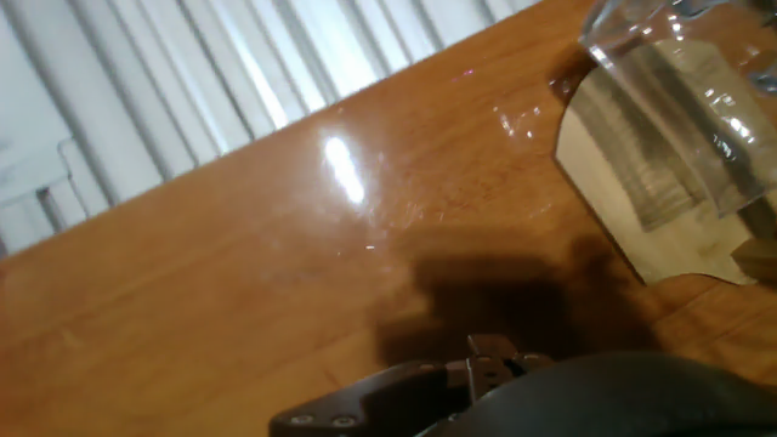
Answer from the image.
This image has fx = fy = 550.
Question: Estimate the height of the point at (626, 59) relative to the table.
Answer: Its height is 4.5 in.

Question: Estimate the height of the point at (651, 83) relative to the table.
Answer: It's 4.6 in up.

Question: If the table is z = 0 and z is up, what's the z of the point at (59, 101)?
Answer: Its height is 0.0 in.

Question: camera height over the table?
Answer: The camera is at 16.4 in.

